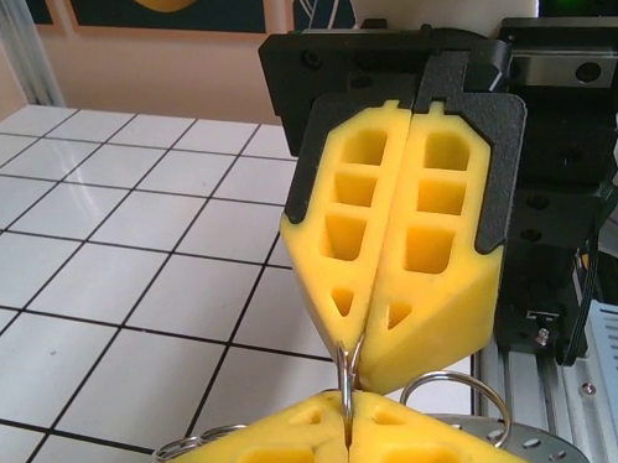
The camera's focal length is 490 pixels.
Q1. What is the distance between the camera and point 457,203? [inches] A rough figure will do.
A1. 4 in.

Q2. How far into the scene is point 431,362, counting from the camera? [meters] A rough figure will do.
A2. 0.11 m.

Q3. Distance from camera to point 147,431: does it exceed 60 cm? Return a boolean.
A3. False

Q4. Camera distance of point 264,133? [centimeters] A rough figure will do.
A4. 70 cm.

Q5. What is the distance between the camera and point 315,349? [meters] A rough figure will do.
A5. 0.40 m.

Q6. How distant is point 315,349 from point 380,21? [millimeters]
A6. 306 mm.

